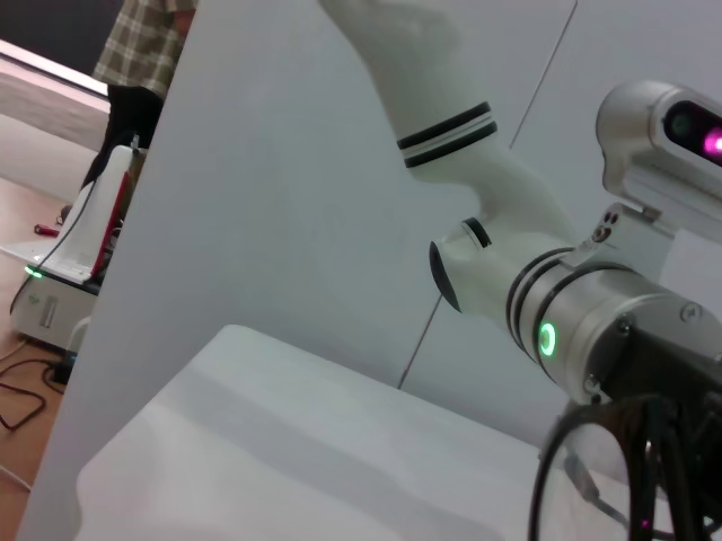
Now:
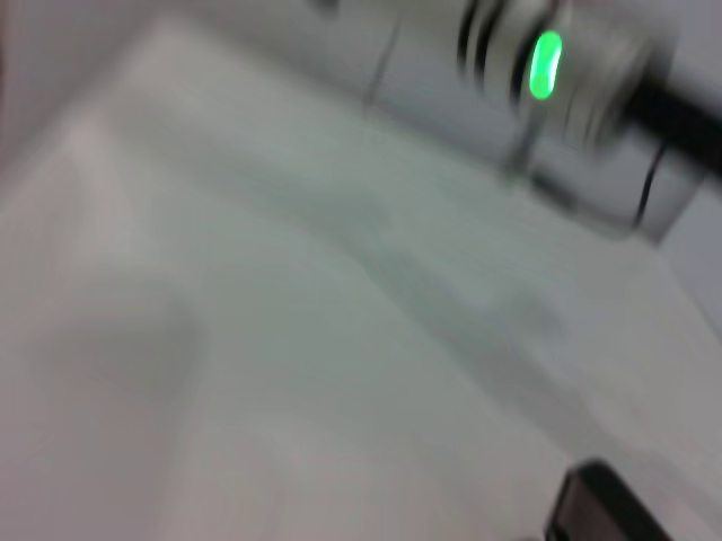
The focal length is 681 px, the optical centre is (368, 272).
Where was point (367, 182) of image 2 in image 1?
[415, 466]
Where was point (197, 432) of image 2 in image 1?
out of view
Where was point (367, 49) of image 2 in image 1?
[406, 347]
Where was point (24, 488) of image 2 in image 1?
out of view
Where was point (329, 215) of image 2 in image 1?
[384, 498]
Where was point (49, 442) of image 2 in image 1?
out of view
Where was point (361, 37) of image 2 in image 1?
[400, 338]
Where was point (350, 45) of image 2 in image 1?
[391, 345]
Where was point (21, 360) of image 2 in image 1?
out of view
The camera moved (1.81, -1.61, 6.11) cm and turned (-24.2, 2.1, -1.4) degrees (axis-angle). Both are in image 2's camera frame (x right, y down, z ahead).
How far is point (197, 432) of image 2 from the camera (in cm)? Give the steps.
Match in image 1: out of view, so can't triangulate
Depth ≈ 30.3 cm
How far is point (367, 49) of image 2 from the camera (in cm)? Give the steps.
Match in image 1: (406, 347)
Lens distortion: small
Without the rotation = (406, 347) rotated by (24.2, -2.1, 1.4) degrees = (383, 53)
Parallax in x = 383 − 367 = 16 px
Pixels from centre = 383 − 368 = 15 px
Depth = (focal length × move right − pixels from centre × move ahead) ÷ parallax = (681 × 1.81 − 15 × 6.11) ÷ 16 = (1232.61 − 91.65) ÷ 16 = 1140.96 ÷ 16 = 71.3 cm
